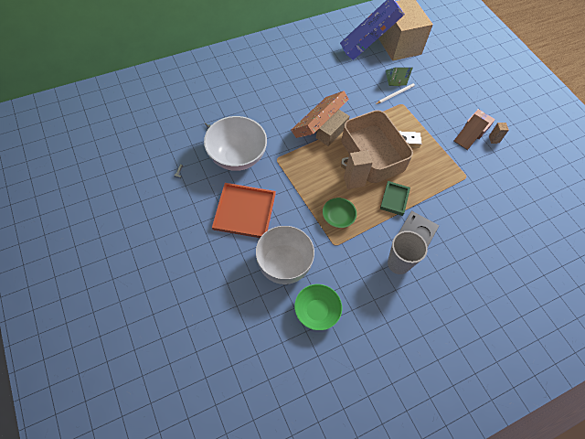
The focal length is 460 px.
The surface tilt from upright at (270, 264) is 89 deg.
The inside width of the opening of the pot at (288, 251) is 117 millimeters.
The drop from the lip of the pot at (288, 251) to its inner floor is 61 millimeters.
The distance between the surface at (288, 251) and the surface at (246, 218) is 124 millimeters.
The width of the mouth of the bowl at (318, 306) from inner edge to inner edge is 93 millimeters.
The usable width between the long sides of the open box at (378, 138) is 110 millimeters.
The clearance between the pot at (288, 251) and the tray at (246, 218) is 19 millimeters.
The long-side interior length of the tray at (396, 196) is 64 millimeters.
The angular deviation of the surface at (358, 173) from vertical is 0 deg.
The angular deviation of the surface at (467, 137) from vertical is 58 deg.
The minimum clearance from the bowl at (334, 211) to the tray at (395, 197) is 61 millimeters.
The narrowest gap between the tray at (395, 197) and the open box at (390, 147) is 12 millimeters.
